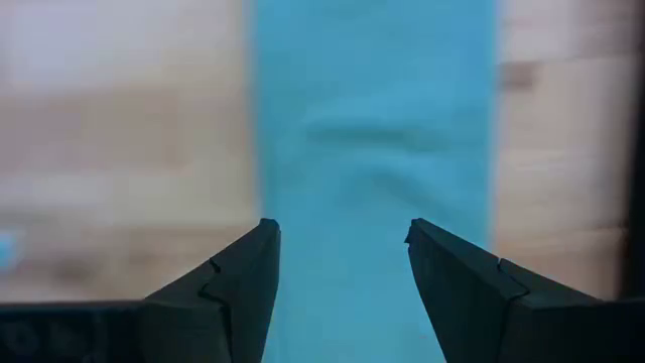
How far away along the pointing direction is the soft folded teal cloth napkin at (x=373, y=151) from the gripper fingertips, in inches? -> Along where the gripper points, the separation between its tips and the soft folded teal cloth napkin at (x=373, y=151) is 2.5 inches.
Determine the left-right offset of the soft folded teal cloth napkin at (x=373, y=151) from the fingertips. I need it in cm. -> I need to move sideways to line up with the soft folded teal cloth napkin at (x=373, y=151), and the move is 1.5 centimeters to the right.
